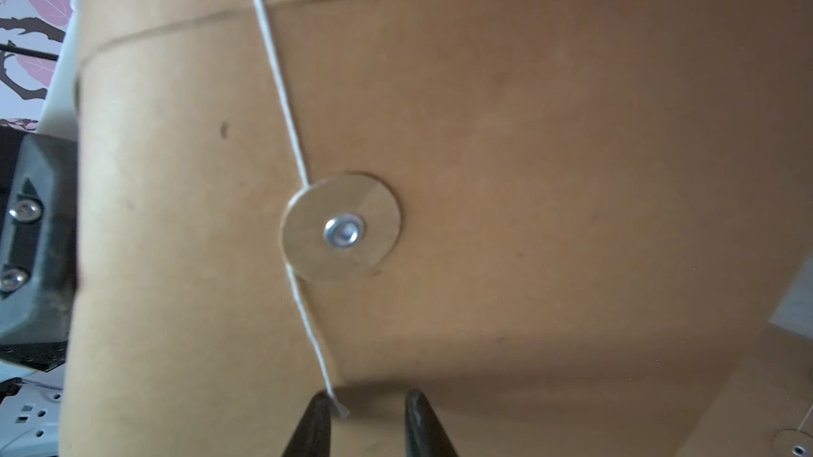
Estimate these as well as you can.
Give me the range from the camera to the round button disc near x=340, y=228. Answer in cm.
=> Roughly 7.1 cm.
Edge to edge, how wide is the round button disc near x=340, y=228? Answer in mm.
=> My estimate is 28 mm.
